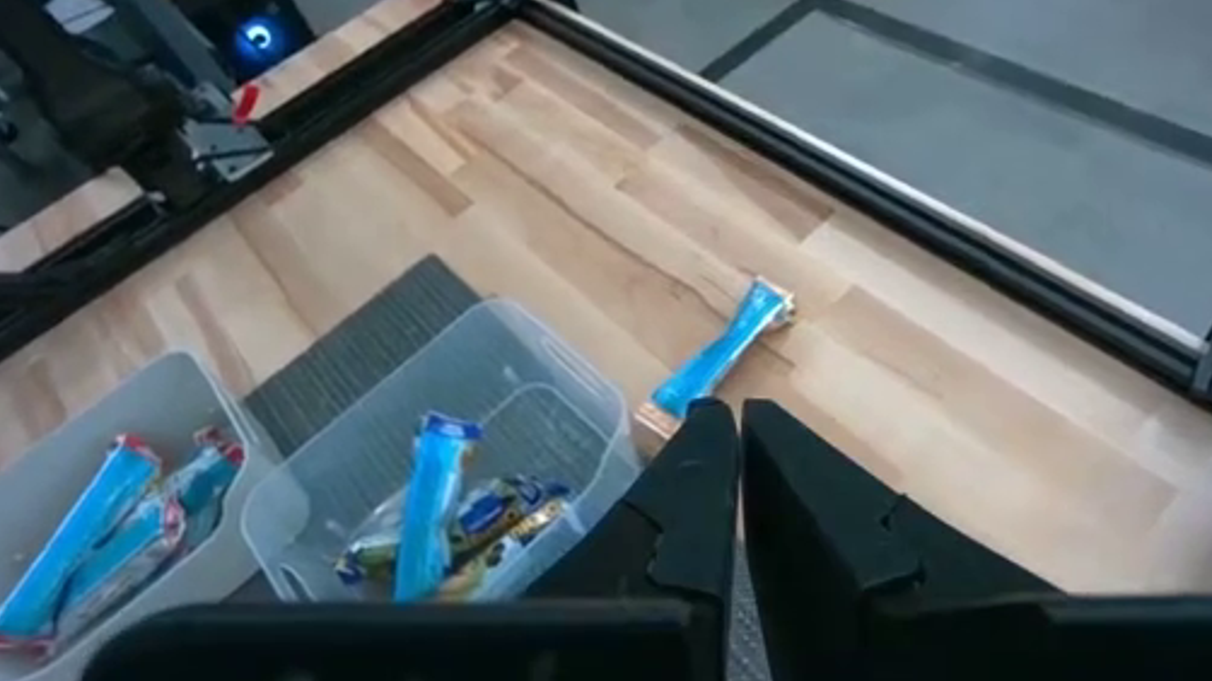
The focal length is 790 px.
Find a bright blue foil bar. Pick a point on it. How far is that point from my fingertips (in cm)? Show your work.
Where the fingertips would meet: at (752, 441), depth ≈ 10.9 cm
Bright blue foil bar: at (764, 312), depth ≈ 51.5 cm
Forward = object depth − fingertip depth = 51.5 − 10.9 = 40.6 cm
Right of the fingertips ≈ 4.7 cm
Down from the fingertips ≈ -1.5 cm
Total distance = √(forward² + right² + down²) = √(40.6² + 4.7² + (-1.5)²) = 40.9 cm
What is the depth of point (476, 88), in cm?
77.3
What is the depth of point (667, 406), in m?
0.491
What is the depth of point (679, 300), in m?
0.565
